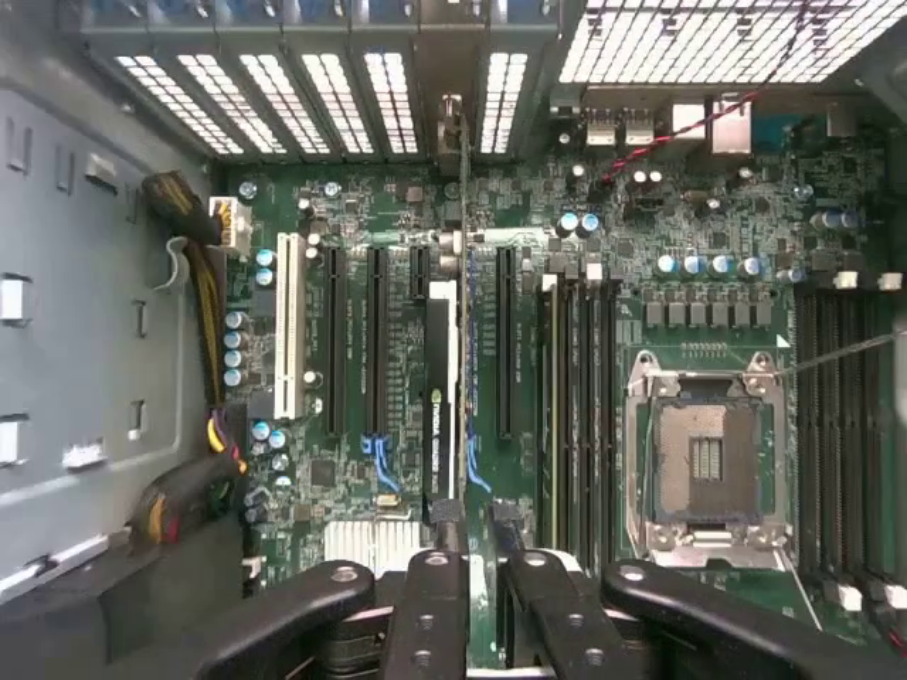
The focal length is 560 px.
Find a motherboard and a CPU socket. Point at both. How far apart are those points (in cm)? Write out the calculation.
Motherboard: pixel (543, 339), depth: about 26.3 cm
CPU socket: pixel (703, 435), depth: about 26.2 cm
Gap in the image plane: about 8.9 cm
Depth gap = 26.3 - 26.2 = 0.1 cm
Distance = sqrt(gap in the image plane^2 + depth gap^2) = sqrt(8.9^2 + 0.1^2) = 8.9 cm
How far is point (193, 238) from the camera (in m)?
0.218
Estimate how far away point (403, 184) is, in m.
0.271
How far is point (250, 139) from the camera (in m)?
0.243
